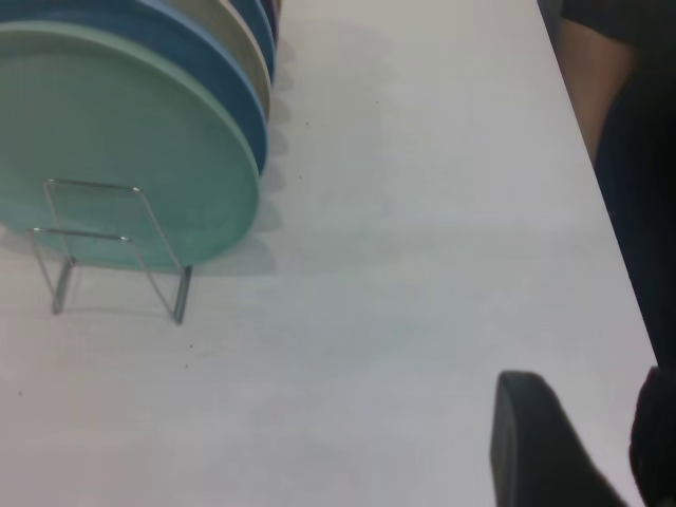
Input: What is the depth value of the spot at column 87, row 36?
[A] 0.313 meters
[B] 0.196 meters
Output: A
Input: the spot at column 20, row 343 further than 0.74 meters from cam
[A] Yes
[B] No
Output: B
Input: Is the spot at column 642, row 357 less than 1 meter from the camera?
[A] Yes
[B] No
Output: A
Input: Depth estimate for the spot at column 397, row 207, please.
[A] 0.521 meters
[B] 0.875 meters
Output: A
Input: How far is the spot at column 570, row 308 from where the picture was taken?
[A] 0.482 meters
[B] 0.862 meters
Output: A
Input: Work out how far the spot at column 602, row 428 is from the camera's viewpoint.
[A] 0.437 meters
[B] 0.639 meters
Output: A
Input: From this vantage point, how far off is the spot at column 391, row 358?
[A] 0.209 meters
[B] 2.118 meters
[C] 0.979 meters
[D] 0.453 meters
Output: D
